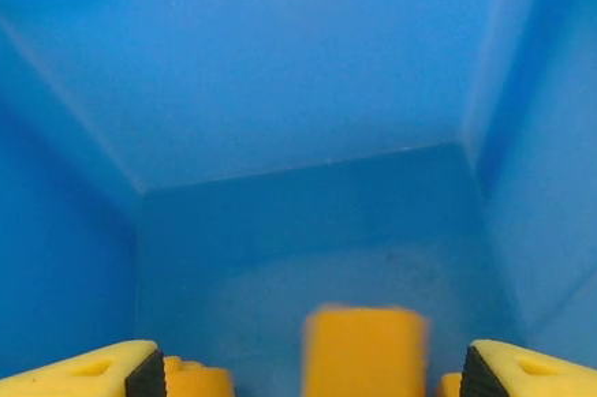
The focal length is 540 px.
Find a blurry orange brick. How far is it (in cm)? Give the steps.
Location: (364, 389)
Endpoints: (302, 392), (423, 396)
Span in pixels = sqrt((423 - 302)**2 + (396 - 392)**2) = 121 px
Actual span ~ 3.3 cm
Depth = focal length * actual span / span in pixels = 540 * 3.3 / 121 = 14.7 cm
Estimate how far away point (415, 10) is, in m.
0.143
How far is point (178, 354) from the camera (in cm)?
17.4
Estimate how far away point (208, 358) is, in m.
0.173
